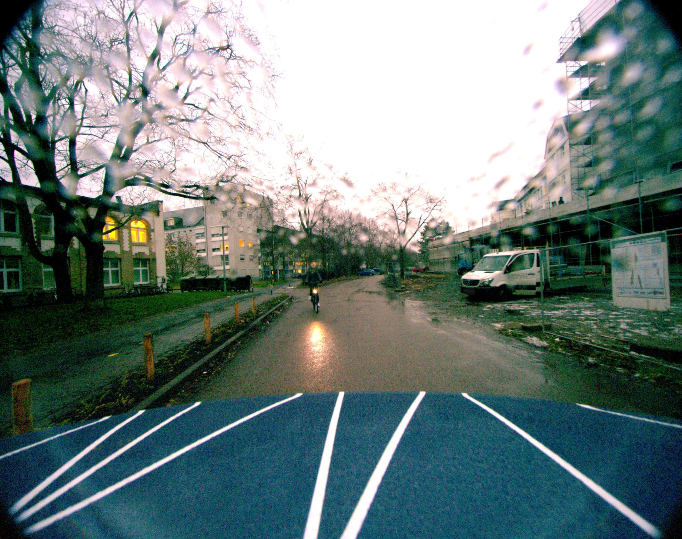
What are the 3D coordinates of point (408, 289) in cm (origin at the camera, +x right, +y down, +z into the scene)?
(496, 126, 1787)

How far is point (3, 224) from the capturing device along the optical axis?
1475 cm

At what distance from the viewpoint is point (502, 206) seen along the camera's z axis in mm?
70238

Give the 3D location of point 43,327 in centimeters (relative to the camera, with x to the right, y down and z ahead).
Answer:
(-917, 169, 736)

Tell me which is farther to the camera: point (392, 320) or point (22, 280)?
point (22, 280)

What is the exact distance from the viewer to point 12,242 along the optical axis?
49.0 ft

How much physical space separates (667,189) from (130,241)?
121ft

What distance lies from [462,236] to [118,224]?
35477 mm

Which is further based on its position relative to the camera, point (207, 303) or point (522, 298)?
point (207, 303)

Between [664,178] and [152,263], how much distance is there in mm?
36501

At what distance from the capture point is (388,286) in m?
21.2

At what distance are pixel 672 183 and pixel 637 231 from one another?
763cm

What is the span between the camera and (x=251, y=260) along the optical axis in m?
53.0

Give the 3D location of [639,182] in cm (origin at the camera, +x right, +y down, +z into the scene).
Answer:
(2103, -636, 1697)

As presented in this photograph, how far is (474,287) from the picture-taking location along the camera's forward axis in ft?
36.4

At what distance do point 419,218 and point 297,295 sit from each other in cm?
1489

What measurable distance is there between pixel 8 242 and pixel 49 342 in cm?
1662

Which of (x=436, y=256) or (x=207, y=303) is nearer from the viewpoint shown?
(x=207, y=303)

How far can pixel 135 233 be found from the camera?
21.3 meters

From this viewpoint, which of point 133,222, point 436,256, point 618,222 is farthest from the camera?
point 436,256

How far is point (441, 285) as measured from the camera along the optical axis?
19466mm

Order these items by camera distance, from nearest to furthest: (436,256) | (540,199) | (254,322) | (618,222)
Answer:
(254,322) < (618,222) < (436,256) < (540,199)

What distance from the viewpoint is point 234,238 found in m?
49.2
